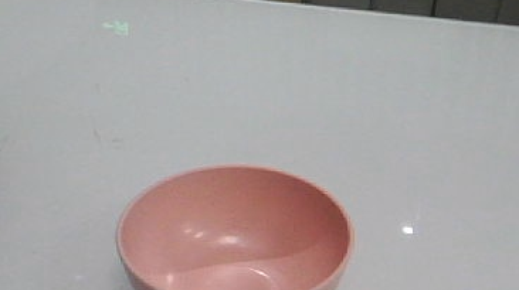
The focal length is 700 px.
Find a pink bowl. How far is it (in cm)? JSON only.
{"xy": [224, 242], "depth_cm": 45.0}
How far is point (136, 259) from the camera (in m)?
0.401
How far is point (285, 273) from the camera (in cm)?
43.8
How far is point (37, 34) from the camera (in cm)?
78.6
